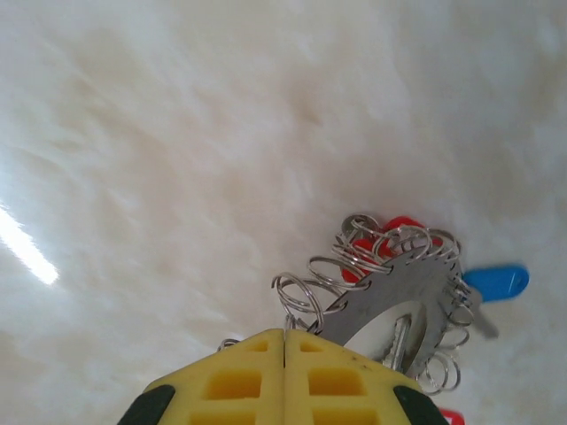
Between the pale worktop at (177, 133) and the blue tag at (496, 282), what's closest to the camera?
[A] the blue tag [B] the pale worktop

[B] the pale worktop

Depth to the spot at (500, 42), please.
[A] 16.8 centimetres [B] 7.9 centimetres

[A] 16.8 centimetres

Where along the depth axis is the spot at (170, 40), counting from the camera?
[A] 13.6 centimetres [B] 6.3 centimetres

[A] 13.6 centimetres

